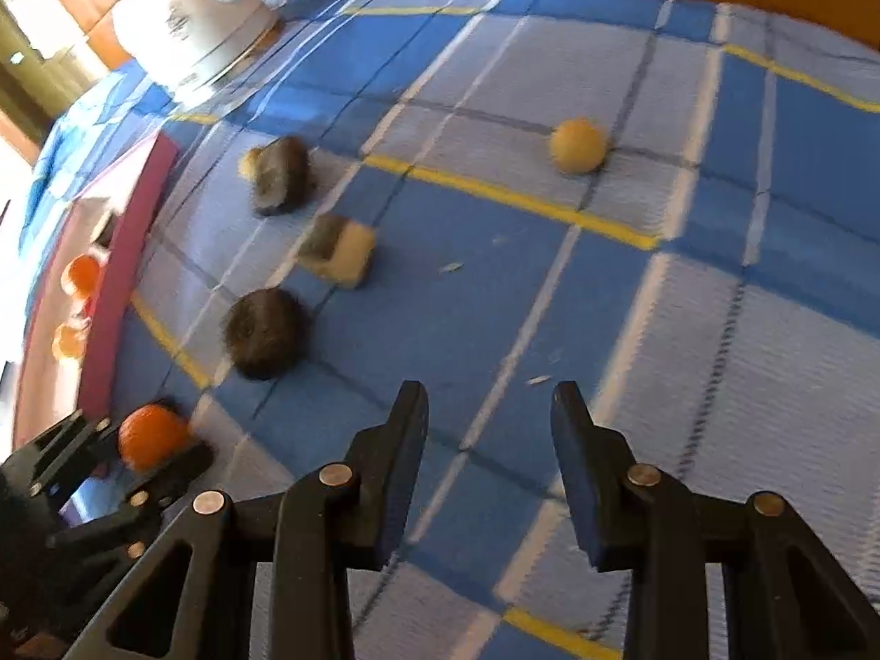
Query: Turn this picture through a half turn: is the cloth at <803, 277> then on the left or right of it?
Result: left
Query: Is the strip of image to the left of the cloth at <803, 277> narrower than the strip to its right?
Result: no
